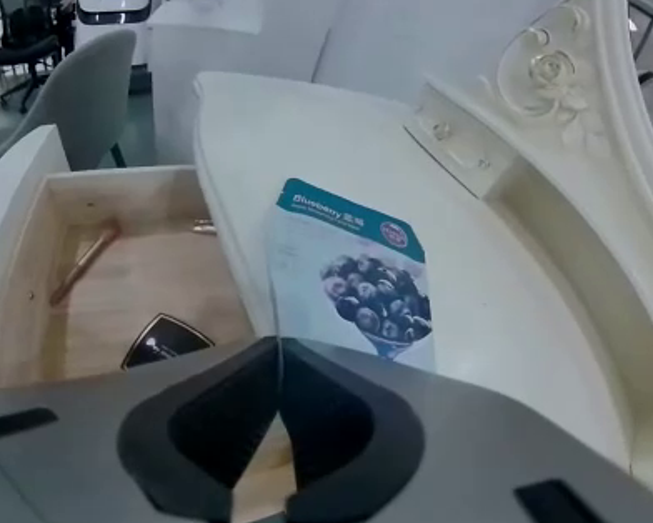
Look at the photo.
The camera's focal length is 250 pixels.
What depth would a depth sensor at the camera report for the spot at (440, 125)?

11.5 inches

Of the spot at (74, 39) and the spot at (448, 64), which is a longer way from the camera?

the spot at (74, 39)

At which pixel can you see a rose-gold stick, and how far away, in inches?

(89, 263), 8.2 inches

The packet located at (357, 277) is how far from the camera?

6.3 inches

